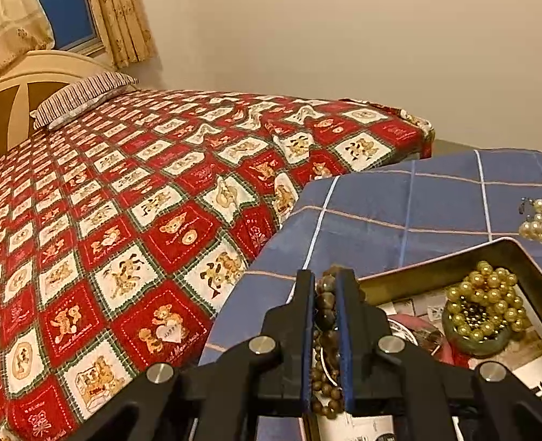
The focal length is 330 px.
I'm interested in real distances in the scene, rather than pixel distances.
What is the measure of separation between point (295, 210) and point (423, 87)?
123.1 cm

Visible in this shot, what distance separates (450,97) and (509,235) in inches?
46.66

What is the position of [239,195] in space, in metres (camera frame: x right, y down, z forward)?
(-0.042, -0.033, 0.442)

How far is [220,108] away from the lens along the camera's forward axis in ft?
2.802

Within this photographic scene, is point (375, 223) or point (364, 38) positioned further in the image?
point (364, 38)

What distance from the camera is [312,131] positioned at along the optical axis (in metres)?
0.547

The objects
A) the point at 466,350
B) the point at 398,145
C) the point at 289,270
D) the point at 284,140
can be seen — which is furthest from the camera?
the point at 284,140

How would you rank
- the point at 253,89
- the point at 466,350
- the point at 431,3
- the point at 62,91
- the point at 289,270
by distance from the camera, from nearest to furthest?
the point at 466,350, the point at 289,270, the point at 431,3, the point at 62,91, the point at 253,89

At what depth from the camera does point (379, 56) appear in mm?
1319

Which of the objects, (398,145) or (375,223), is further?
(398,145)

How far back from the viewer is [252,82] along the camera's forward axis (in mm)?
2027

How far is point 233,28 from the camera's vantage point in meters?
1.846

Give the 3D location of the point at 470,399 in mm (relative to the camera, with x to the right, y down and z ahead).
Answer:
(44, 43, 59)

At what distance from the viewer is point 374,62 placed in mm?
1362

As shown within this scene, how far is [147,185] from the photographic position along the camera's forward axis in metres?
0.557

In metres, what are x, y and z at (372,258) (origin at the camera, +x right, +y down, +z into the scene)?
(0.099, 0.038, 0.314)

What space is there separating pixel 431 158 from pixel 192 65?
7.368ft

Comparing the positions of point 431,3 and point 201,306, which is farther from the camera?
point 431,3

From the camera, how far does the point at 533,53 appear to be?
823mm

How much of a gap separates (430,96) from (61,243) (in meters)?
1.438

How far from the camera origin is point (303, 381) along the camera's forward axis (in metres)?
0.073

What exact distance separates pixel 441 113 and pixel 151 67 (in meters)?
1.864

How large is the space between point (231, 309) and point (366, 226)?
0.161 m
